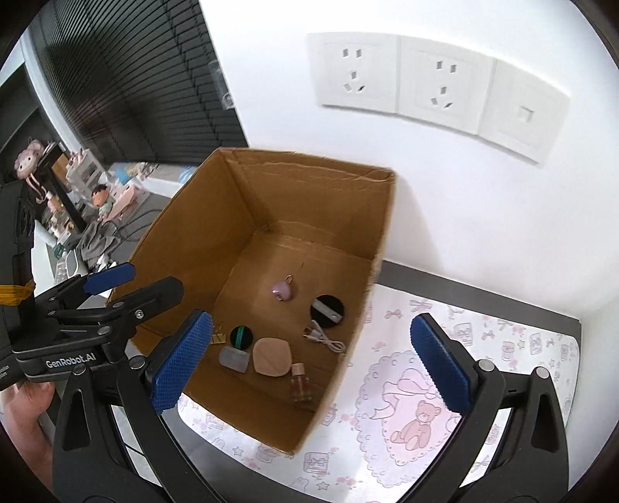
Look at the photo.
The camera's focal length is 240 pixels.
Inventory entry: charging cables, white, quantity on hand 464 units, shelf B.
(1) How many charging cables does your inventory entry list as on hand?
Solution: The entry lists 464 units on hand.
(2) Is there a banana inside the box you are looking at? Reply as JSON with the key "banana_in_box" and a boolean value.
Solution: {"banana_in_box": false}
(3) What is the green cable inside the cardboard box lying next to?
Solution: The cable is white, not green; it's beside a round black item.
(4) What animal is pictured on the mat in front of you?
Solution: A pink teddy bear is printed on the mat.
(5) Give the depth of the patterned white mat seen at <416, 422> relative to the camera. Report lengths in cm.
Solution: 27.0
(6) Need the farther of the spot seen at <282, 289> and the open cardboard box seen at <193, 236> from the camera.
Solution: spot seen at <282, 289>
